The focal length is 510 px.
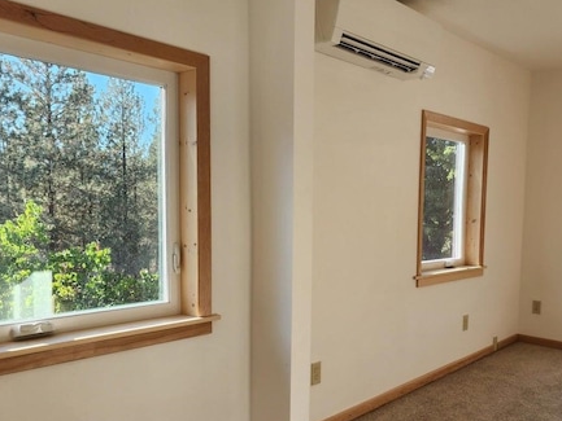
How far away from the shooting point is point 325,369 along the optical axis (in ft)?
9.17

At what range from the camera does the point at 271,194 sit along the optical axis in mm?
2288

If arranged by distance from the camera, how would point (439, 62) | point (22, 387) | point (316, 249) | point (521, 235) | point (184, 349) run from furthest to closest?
point (521, 235) → point (439, 62) → point (316, 249) → point (184, 349) → point (22, 387)

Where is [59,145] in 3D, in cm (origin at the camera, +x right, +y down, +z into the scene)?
(-79, -23, 195)

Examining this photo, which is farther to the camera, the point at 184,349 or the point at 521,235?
the point at 521,235

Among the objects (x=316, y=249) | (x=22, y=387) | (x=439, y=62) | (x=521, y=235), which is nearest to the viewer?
(x=22, y=387)

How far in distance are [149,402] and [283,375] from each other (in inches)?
22.4

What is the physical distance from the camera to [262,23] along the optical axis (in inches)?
91.5

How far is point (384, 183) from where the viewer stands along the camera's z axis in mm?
3129

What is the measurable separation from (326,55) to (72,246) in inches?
62.5

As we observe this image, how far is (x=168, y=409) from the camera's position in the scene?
2115 mm

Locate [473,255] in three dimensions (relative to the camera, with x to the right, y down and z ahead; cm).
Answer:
(156, 37, 402)

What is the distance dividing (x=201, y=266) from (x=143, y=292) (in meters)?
0.26

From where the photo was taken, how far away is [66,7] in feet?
6.08

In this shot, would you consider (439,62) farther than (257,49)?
Yes

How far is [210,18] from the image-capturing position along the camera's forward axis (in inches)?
88.9

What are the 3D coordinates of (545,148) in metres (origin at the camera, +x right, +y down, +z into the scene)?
(2.40, -0.57, 4.49)

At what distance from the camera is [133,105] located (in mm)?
2156

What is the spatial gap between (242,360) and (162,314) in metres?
0.44

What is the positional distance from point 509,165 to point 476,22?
1.50 metres

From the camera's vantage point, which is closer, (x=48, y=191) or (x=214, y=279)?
(x=48, y=191)

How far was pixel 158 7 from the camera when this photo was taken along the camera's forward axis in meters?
2.09

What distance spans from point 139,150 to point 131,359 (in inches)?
32.9
